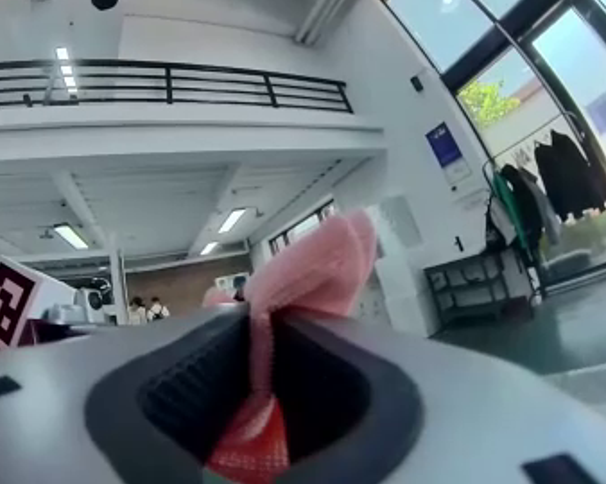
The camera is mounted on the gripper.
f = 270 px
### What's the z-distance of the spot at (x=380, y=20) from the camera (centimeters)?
283.0 cm or so.

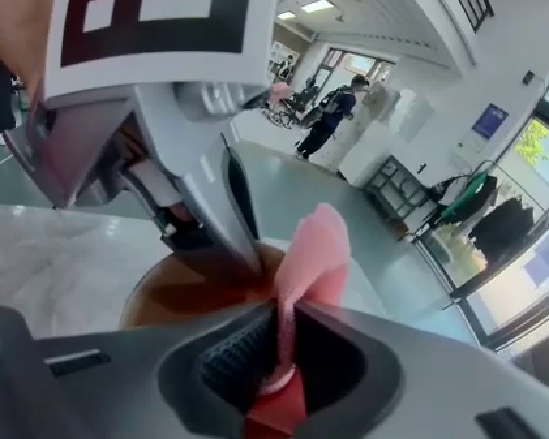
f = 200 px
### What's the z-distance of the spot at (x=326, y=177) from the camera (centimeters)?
264.8 cm or so.

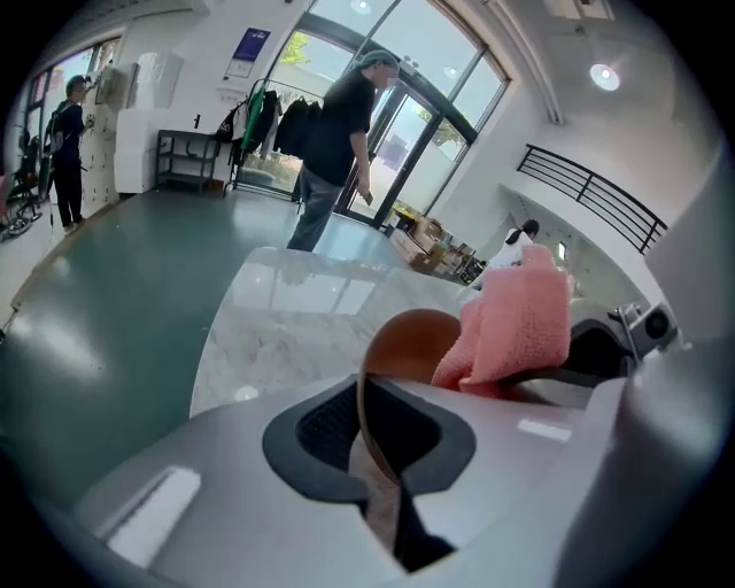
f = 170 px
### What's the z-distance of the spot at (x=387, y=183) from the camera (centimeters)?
277.8 cm or so.

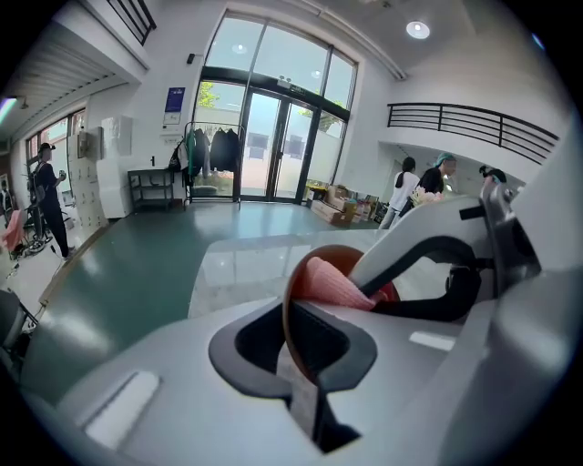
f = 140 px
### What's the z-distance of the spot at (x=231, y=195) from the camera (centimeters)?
283.8 cm or so.

